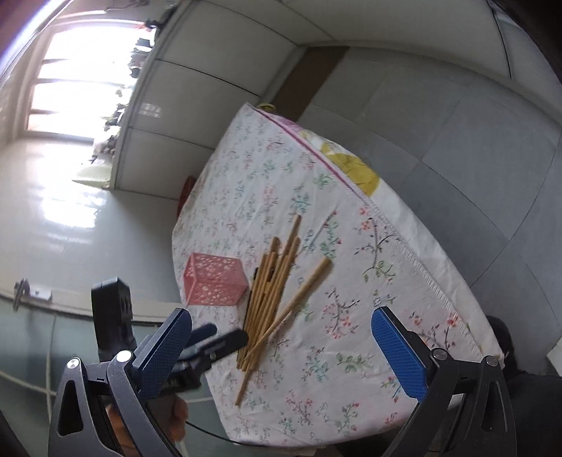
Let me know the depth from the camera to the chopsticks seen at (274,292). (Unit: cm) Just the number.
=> 30.8
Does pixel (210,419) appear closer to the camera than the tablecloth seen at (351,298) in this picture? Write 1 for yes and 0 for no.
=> 0
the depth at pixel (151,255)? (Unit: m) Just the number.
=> 0.862
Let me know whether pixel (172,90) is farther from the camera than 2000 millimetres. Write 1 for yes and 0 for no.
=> 0
